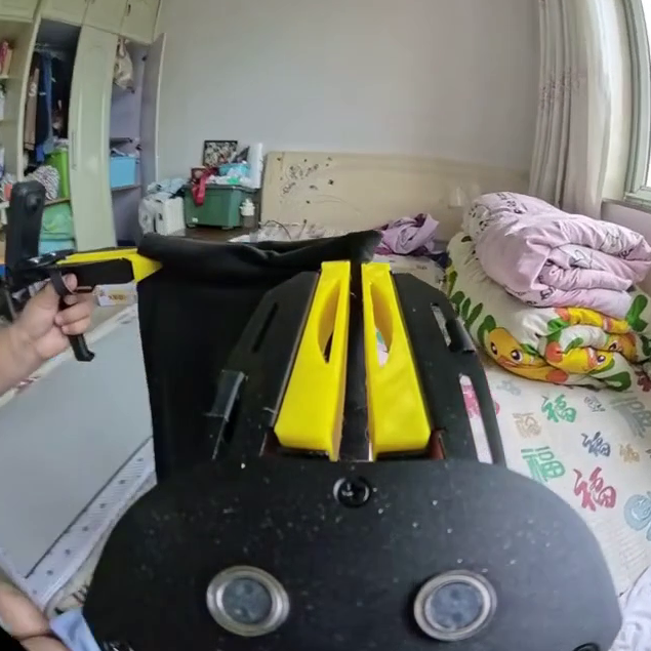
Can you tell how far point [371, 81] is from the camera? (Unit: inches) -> 58.8 inches
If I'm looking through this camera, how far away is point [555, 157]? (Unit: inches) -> 43.1 inches
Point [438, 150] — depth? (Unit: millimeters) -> 1631 millimeters
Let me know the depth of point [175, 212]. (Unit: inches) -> 73.4 inches
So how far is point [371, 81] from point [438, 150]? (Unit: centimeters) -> 67.7 centimeters
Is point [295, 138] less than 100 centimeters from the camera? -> No
